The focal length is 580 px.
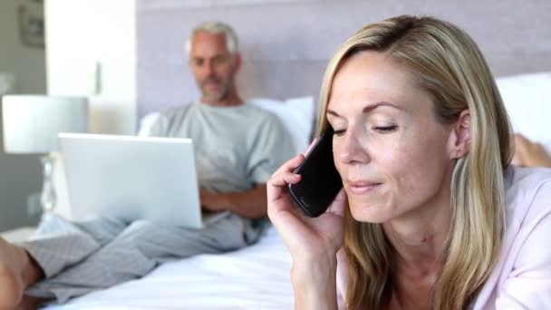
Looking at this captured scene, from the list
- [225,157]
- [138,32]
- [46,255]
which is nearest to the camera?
[46,255]

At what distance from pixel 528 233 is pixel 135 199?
3.55 ft

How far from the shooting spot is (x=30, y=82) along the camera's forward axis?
3.64m

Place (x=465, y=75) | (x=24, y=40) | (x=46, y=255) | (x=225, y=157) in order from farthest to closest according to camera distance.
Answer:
(x=24, y=40)
(x=225, y=157)
(x=46, y=255)
(x=465, y=75)

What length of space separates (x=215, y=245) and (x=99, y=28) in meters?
1.40

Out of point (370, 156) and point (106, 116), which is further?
point (106, 116)

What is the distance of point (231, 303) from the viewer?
1.13 metres

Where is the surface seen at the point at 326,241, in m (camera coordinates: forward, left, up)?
(0.97, -0.09, -0.15)

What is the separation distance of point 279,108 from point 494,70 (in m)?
0.78

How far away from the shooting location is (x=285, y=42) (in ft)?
7.55

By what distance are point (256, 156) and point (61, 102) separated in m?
0.83

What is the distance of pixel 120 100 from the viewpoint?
2.62m

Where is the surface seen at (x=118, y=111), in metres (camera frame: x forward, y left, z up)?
(2.62, 0.72, 0.20)

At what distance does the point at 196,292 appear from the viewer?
4.03ft

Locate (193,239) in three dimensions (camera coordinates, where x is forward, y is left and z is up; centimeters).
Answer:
(163, 23, -24)

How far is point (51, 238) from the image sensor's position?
1.40m

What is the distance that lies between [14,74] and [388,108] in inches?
126

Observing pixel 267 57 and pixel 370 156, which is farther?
pixel 267 57

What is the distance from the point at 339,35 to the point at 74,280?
1368mm

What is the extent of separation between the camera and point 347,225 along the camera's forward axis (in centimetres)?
106

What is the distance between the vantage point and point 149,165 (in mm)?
1481

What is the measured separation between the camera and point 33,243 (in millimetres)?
1359

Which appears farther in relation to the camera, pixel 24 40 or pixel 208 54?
pixel 24 40
